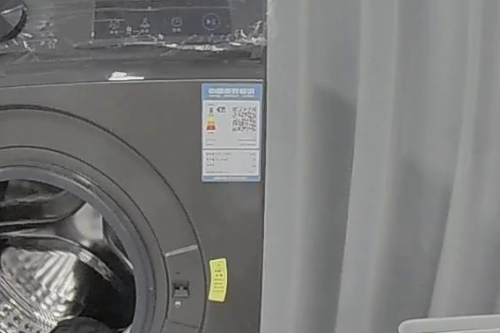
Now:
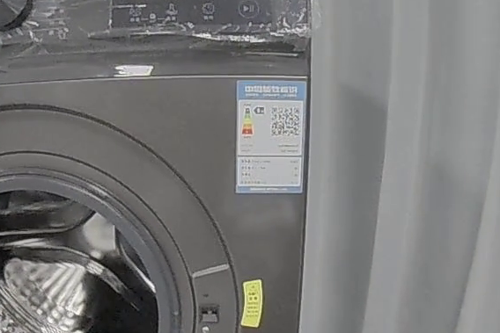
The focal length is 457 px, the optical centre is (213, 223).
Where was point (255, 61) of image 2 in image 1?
[219, 66]
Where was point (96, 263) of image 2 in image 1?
[86, 251]
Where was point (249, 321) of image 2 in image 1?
[216, 295]
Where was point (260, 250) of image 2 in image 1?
[227, 236]
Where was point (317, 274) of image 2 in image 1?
[294, 264]
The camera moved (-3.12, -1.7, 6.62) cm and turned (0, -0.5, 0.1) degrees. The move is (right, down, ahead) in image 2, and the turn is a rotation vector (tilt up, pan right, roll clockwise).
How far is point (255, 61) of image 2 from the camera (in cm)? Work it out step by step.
Match in image 1: (219, 66)
Lens distortion: too large to triangulate
Depth ≈ 42.0 cm
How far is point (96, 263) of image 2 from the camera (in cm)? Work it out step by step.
Match in image 1: (86, 251)
Lens distortion: small
With the camera's turn undone = (86, 251) rotated by (0, 0.5, -0.1) degrees = (90, 251)
Disparity in y = 251 - 263 = -12 px
Pixels from centre = 251 - 223 = 28 px
Depth = (focal length × move down - pixels from centre × move ahead) / disparity = (457 × (-1.7) - 28 × 6.62) / (-12) = (-776.9 - 185.36) / (-12) = -962.26 / (-12) = 80.2 cm
